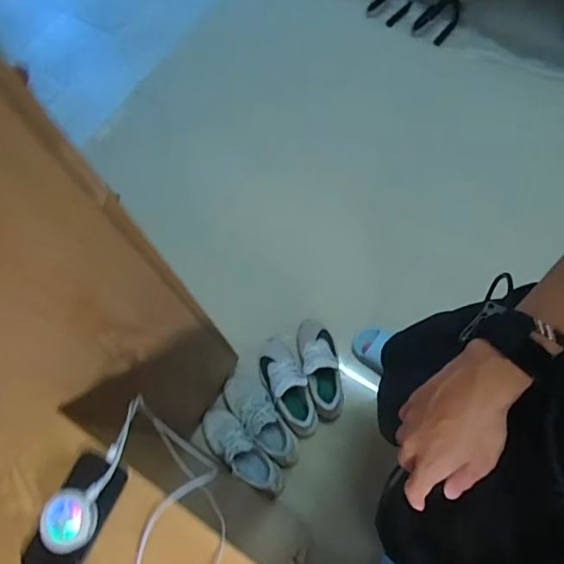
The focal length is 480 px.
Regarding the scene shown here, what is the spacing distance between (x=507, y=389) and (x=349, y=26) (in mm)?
1778

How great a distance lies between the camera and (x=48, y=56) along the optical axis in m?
2.01

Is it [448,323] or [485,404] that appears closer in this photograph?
[485,404]

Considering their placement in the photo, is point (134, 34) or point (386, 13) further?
point (134, 34)

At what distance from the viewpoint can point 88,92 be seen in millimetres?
2044

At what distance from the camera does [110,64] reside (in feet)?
6.70

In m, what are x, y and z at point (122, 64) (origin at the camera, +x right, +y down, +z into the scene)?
(-0.679, -0.929, 2.046)

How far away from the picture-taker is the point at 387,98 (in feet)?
6.21

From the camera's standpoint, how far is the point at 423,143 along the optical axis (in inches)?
76.11

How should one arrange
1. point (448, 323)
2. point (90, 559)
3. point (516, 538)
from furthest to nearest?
point (448, 323), point (90, 559), point (516, 538)

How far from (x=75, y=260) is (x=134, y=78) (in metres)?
1.81

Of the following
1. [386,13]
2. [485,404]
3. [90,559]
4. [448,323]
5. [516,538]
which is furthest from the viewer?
[386,13]

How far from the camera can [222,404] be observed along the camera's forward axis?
129.1 cm

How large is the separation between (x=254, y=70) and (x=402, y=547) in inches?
67.11

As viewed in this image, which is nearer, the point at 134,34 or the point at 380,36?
the point at 380,36

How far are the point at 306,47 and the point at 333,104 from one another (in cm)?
23.6

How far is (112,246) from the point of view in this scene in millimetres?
566

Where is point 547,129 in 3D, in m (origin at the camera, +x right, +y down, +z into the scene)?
(0.963, -0.553, 1.741)

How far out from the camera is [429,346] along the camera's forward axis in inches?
26.60

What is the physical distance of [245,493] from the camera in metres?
1.15

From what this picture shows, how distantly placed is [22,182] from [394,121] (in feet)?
5.73

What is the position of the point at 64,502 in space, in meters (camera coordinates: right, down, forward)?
(-0.253, 0.256, 0.556)

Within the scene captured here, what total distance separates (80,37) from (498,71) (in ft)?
5.54
